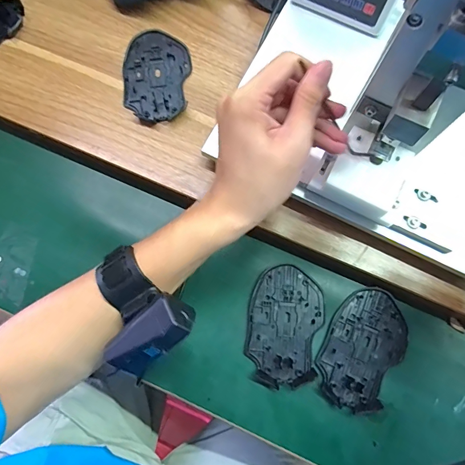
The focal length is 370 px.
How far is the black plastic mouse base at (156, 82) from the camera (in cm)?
40.7
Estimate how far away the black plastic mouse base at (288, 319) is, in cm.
36.9
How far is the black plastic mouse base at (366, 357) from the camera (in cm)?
36.3
